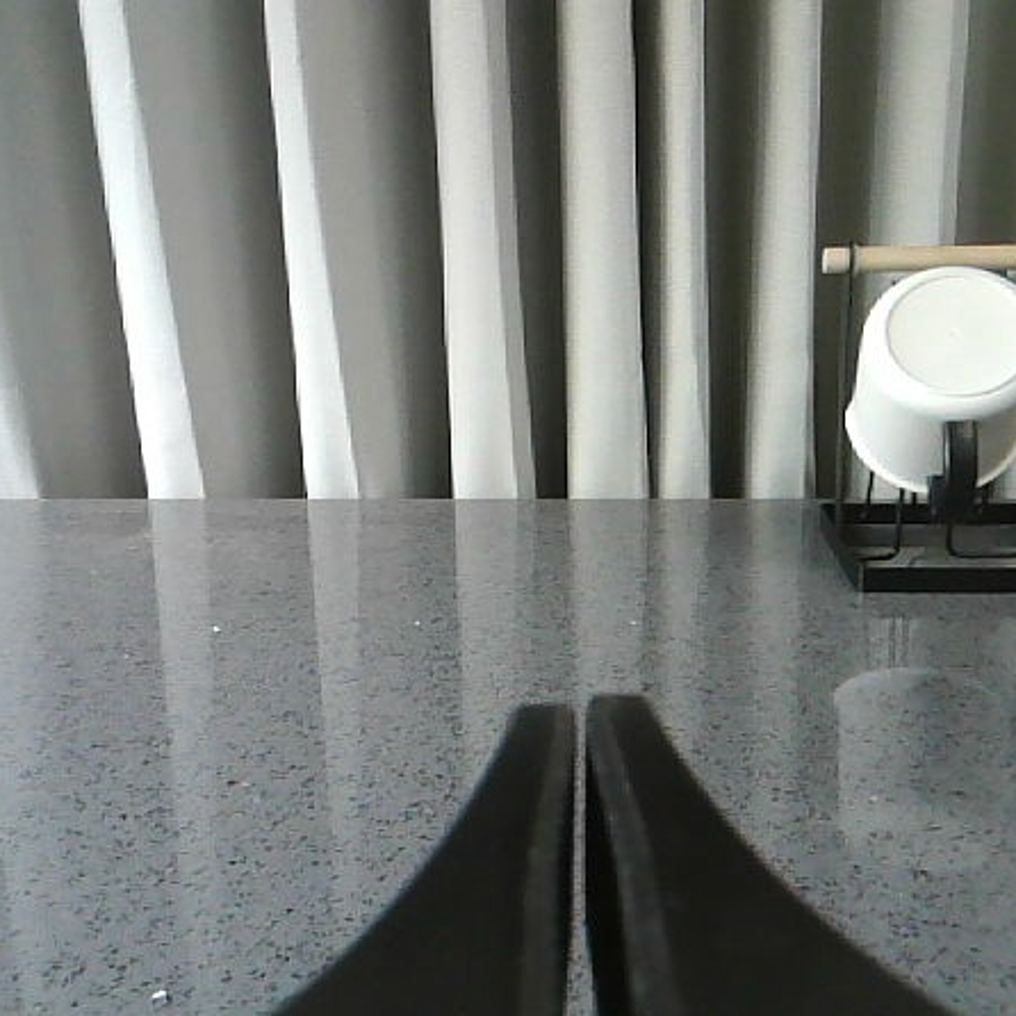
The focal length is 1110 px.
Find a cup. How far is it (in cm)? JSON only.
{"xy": [951, 351], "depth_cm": 54.6}
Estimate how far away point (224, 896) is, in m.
0.347
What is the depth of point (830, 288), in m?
0.751
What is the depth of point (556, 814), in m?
0.090
